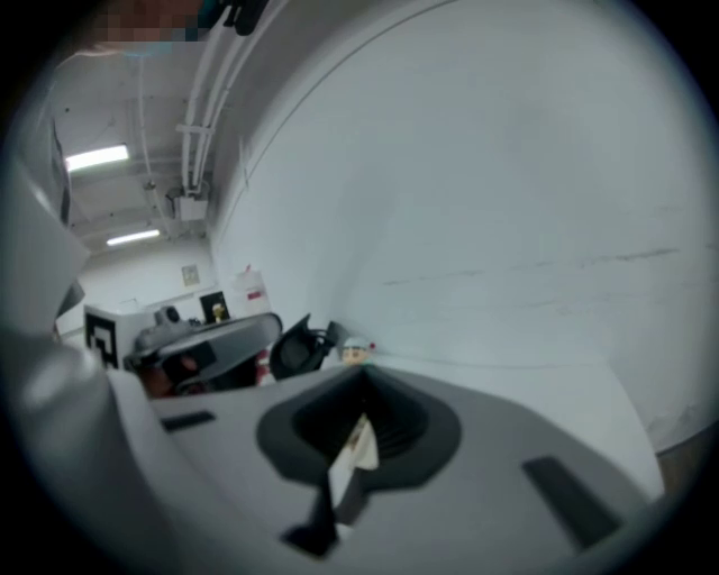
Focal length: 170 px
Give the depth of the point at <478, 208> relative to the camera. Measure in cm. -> 38.6
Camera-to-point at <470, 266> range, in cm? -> 43.4
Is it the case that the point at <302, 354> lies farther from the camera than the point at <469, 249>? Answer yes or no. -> yes
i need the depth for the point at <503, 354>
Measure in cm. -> 40.7
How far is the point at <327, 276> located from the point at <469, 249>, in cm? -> 62.6
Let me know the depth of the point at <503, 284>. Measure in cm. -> 38.5
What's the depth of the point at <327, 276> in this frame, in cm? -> 82.5
